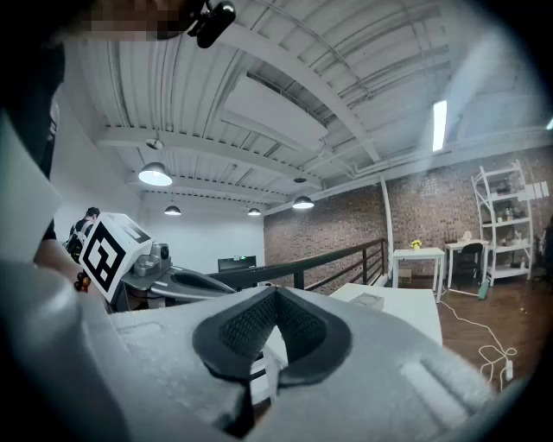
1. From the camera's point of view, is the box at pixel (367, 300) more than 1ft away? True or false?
True.
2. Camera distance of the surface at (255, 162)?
8.2ft.
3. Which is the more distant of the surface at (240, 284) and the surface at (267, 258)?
The surface at (267, 258).
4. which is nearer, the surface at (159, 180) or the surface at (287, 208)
The surface at (159, 180).
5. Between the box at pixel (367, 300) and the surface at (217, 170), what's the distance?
12.1ft.
